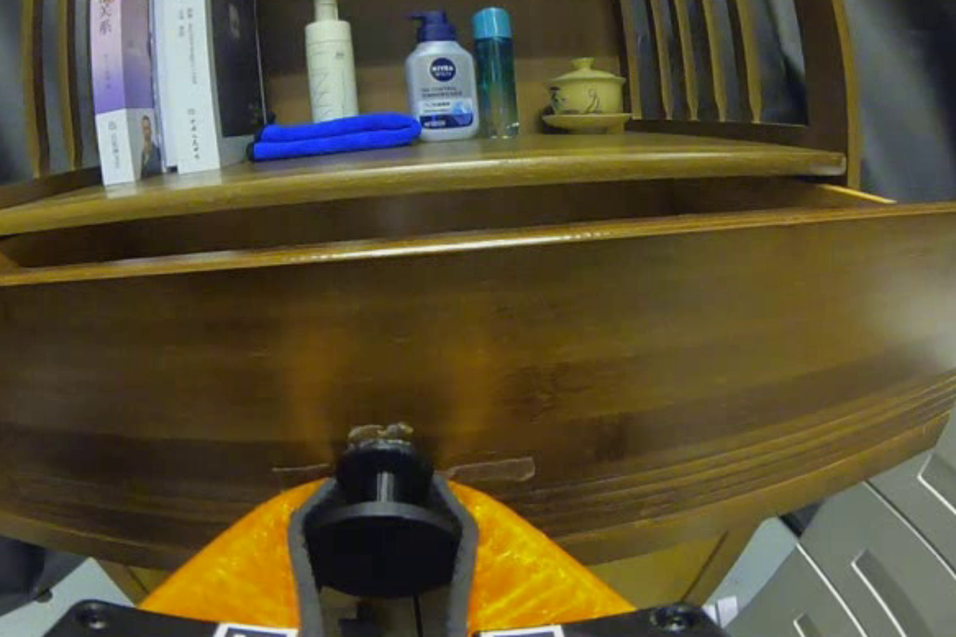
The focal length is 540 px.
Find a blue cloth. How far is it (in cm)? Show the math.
Position in the image: (366, 132)
Edge pixels: (253, 144), (418, 126)
Size in pixels = √((418 − 253)² + (144 − 126)²) = 166 px
Actual size ≈ 13.5 cm
Distance = focal length × actual size / size in pixels = 540 × 13.5 / 166 = 43.9 cm
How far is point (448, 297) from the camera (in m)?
0.134
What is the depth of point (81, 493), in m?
0.155
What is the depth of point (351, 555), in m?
0.111
